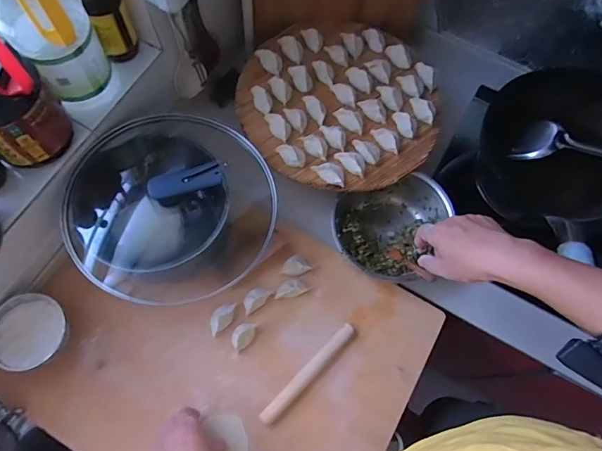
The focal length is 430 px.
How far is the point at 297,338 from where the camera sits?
2.381 feet

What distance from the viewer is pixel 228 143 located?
2.802ft

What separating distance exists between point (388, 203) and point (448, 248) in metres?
0.319

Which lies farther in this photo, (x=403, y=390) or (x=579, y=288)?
(x=403, y=390)

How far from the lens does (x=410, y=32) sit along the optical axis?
916 millimetres

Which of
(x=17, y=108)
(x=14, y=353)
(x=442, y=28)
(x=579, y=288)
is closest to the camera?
(x=579, y=288)

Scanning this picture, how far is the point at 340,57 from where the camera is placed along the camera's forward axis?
0.853 meters

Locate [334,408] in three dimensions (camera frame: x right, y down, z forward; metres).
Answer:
(0.055, 0.299, 0.687)

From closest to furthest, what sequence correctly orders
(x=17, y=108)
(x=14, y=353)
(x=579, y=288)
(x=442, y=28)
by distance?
(x=579, y=288), (x=17, y=108), (x=14, y=353), (x=442, y=28)

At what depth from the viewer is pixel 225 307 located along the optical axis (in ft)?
2.361

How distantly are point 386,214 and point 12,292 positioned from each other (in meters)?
0.676

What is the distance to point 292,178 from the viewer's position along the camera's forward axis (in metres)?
0.756

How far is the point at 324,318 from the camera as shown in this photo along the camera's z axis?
74.0cm

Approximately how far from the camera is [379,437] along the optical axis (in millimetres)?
674

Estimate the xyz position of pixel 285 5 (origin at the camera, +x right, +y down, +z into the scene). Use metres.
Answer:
(-0.031, -0.435, 0.868)

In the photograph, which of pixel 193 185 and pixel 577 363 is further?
pixel 193 185

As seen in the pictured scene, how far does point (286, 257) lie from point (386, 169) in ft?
0.791

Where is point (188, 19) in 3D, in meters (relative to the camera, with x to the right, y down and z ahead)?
(-0.197, -0.361, 0.766)

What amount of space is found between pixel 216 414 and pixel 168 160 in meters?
0.489

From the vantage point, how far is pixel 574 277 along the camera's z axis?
0.430 m

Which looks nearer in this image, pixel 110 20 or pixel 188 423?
pixel 188 423

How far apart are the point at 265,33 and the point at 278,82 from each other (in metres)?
0.162

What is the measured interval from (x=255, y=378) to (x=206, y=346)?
0.323ft
